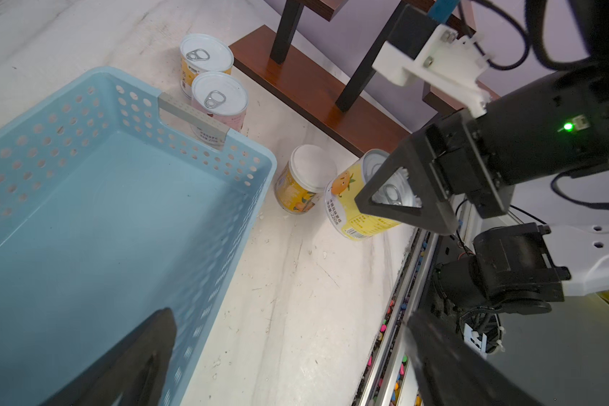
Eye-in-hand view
How big is the sideways gap from the hand to the pink can seen at [219, 94], and which way? Measure in centimeters. Answer in JSON. Use signs: + is right.
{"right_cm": -10.1}
How big is the sideways gap from the hand to the basket seen at [104, 213], and which way? Measure in centimeters. Answer in JSON. Use signs: + is right.
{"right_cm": -20.6}
How far from the camera would you say the pink can seen at [219, 94] is? Measure in centimeters. Answer in JSON.
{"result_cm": 33.0}
Distance from the jaw tips to the basket seen at [104, 213] along the approach axis? Measure in centimeters. Answer in JSON.
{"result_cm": 16.1}
